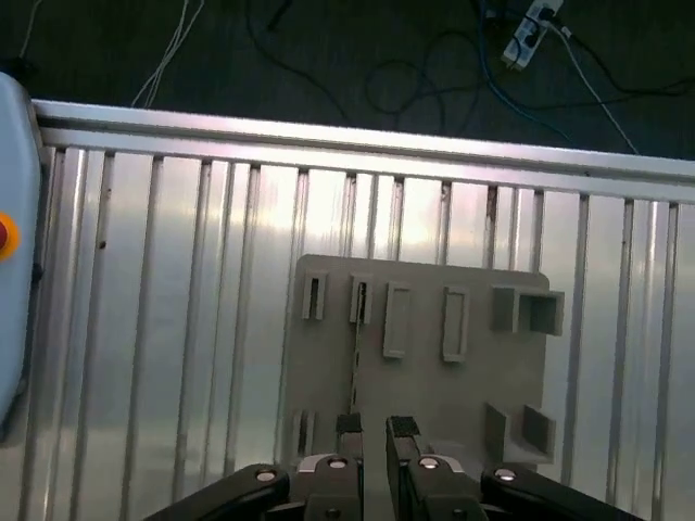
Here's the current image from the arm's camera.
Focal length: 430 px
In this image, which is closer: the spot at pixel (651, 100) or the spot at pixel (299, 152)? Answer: The spot at pixel (299, 152)
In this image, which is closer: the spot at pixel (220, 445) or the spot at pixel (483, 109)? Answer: The spot at pixel (220, 445)
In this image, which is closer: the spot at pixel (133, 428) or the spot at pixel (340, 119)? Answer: The spot at pixel (133, 428)
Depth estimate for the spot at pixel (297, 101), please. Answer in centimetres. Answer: Approximately 118.6cm
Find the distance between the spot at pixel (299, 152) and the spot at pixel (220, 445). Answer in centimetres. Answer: Approximately 24.6cm
